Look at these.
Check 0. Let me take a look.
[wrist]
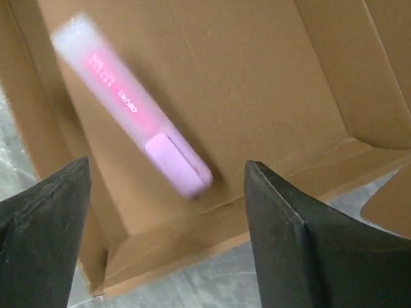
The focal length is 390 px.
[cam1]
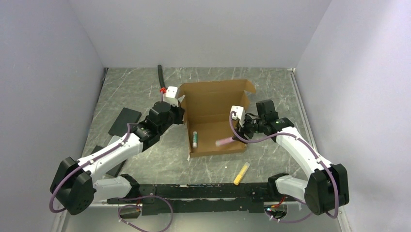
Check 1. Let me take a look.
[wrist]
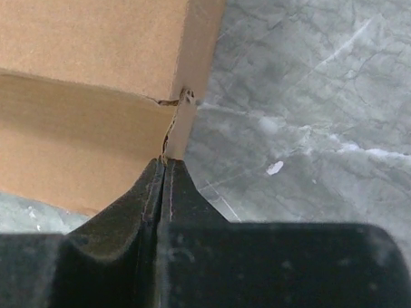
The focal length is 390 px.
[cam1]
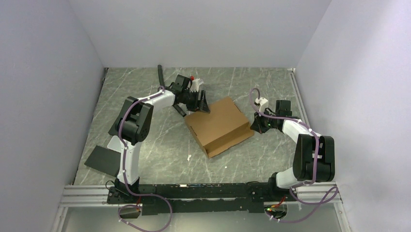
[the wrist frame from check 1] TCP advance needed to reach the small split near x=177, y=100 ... 0.007 metres
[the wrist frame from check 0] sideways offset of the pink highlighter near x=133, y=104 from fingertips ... Left 0.025 metres
